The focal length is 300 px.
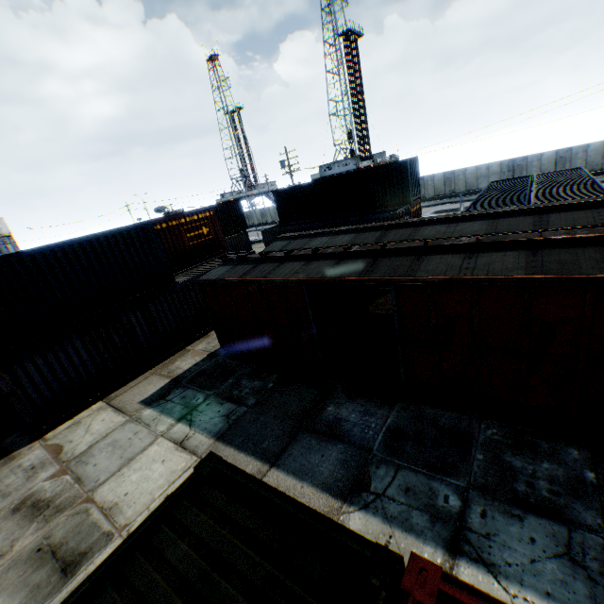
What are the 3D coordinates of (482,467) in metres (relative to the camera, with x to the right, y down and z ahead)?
(3.65, 3.35, 6.10)

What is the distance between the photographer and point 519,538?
491 centimetres

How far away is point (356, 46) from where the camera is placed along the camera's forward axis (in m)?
47.7

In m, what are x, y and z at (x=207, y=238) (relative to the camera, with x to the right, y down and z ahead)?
(-5.77, -3.87, 18.36)

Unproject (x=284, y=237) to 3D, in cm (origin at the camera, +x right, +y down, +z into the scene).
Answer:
(-87, -324, 1512)

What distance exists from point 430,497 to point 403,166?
66.1 feet

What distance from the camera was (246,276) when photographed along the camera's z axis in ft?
33.5

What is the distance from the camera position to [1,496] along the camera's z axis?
829 cm

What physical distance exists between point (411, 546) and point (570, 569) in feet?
7.22

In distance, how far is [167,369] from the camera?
42.7 feet

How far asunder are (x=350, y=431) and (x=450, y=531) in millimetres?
2893

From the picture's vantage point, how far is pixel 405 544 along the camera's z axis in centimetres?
518

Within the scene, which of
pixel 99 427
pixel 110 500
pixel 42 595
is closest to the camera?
pixel 42 595

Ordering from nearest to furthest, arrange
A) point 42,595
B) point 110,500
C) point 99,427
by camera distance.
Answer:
1. point 42,595
2. point 110,500
3. point 99,427

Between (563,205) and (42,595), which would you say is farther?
(563,205)

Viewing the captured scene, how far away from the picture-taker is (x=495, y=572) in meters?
4.59

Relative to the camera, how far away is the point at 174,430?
9.23 meters

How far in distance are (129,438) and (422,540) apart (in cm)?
850

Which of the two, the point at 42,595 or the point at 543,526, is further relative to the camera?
the point at 42,595

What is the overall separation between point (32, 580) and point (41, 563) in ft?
1.00

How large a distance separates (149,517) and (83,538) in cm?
528

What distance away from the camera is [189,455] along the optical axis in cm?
816

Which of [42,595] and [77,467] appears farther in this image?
[77,467]
